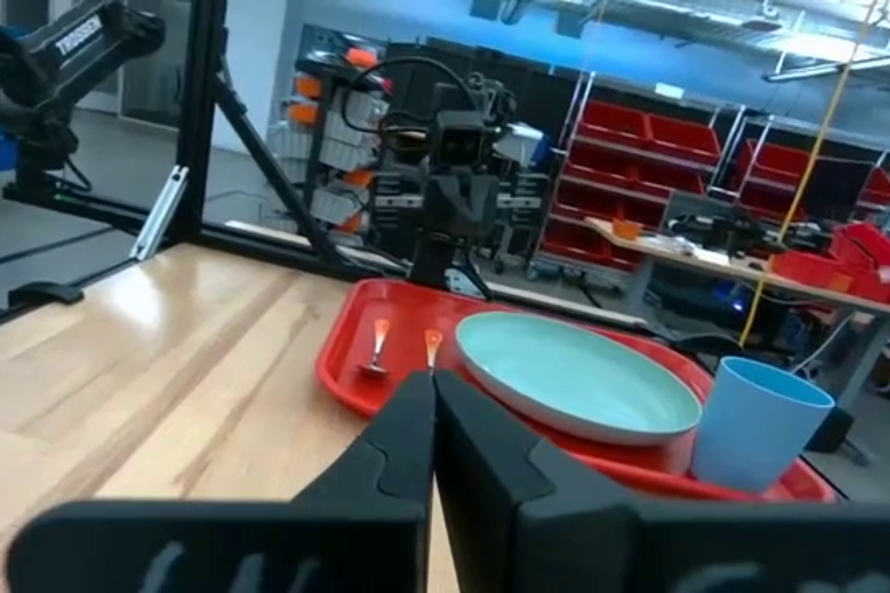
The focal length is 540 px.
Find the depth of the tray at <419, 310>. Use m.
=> Around 0.696 m
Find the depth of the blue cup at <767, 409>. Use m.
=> Around 0.393 m
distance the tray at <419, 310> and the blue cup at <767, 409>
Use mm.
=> Around 388 mm
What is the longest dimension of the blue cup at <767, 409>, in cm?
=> Around 10.4 cm
